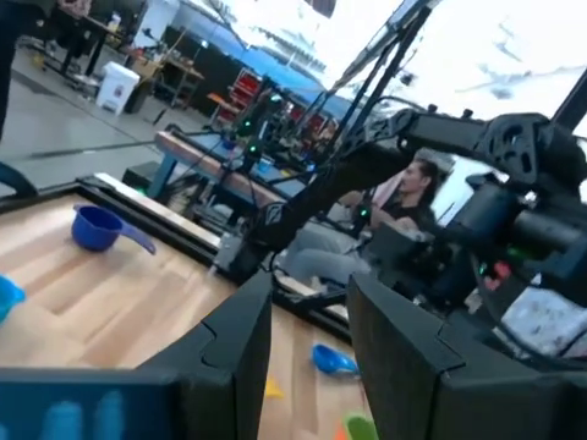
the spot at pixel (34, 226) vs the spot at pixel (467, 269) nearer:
The spot at pixel (467, 269)
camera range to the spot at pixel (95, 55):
517 cm
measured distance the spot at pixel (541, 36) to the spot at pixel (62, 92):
558 cm
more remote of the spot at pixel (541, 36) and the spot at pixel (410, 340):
The spot at pixel (541, 36)
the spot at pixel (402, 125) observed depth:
53 cm
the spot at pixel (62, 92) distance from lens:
491 cm
